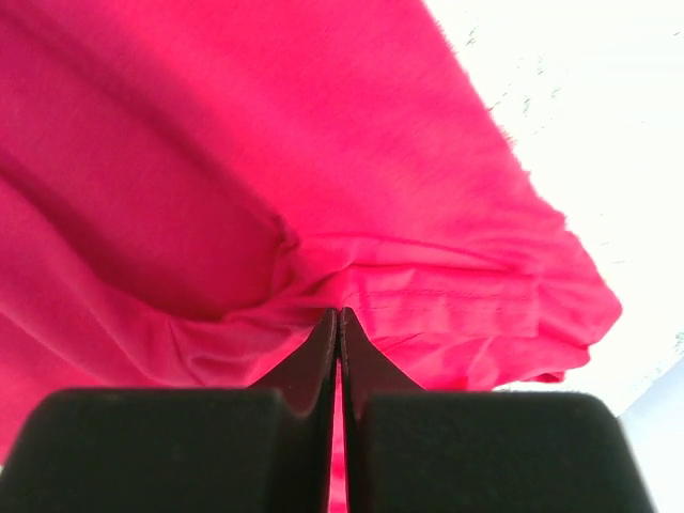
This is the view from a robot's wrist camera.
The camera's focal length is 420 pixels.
Depth-wise, point (150, 138) or point (266, 278): which comes first? Answer: point (150, 138)
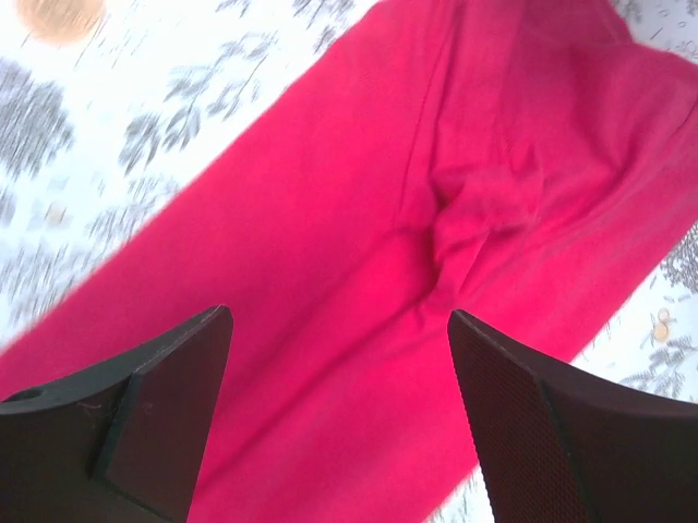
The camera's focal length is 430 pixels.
Depth-wise, point (370, 40) or point (478, 440): which comes first? Answer: point (478, 440)
